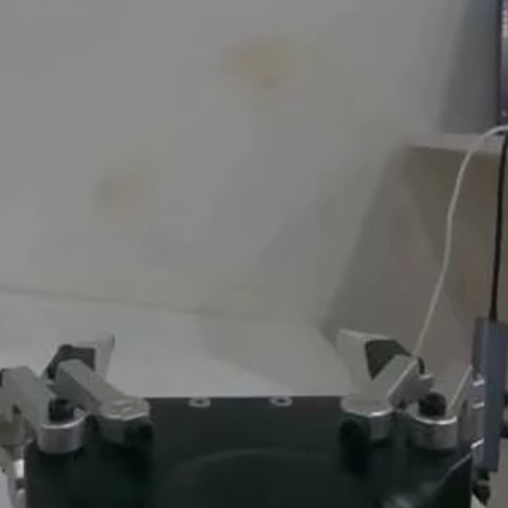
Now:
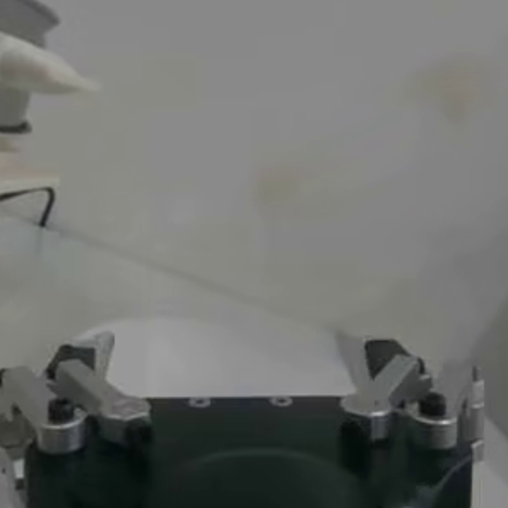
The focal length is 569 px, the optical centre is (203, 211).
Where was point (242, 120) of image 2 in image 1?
[68, 129]
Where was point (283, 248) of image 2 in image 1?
[137, 246]
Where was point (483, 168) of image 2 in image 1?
[306, 131]
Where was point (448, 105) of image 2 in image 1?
[262, 78]
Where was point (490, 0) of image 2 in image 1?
out of view
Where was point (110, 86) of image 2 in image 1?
out of view
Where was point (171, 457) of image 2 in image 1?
on the gripper
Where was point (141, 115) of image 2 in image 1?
out of view
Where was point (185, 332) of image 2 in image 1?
[34, 355]
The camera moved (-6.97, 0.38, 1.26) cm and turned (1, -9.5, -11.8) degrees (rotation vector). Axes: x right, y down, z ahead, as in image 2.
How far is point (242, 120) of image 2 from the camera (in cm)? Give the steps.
Same point in image 1: (68, 129)
Lens distortion: small
With the camera's turn undone = (68, 129) rotated by (-1, 9.5, 11.8) degrees = (182, 125)
Disparity in x = 182 - 242 = -60 px
Pixels from centre = 182 - 203 = -21 px
Depth = (focal length × move right - pixels from centre × move ahead) / disparity = (569 × (-6.97) - (-21) × 1.26) / (-60) = (-3965.93 - (-26.46)) / (-60) = -3939.47 / (-60) = 65.7 cm
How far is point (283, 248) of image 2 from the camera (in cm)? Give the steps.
Same point in image 1: (137, 246)
Lens distortion: small
With the camera's turn undone = (137, 246) rotated by (-1, 9.5, 11.8) degrees = (224, 251)
Disparity in x = 224 - 283 = -59 px
Pixels from centre = 224 - 203 = 21 px
Depth = (focal length × move right - pixels from centre × move ahead) / disparity = (569 × (-6.97) - 21 × 1.26) / (-59) = (-3965.93 - 26.46) / (-59) = -3992.39 / (-59) = 67.7 cm
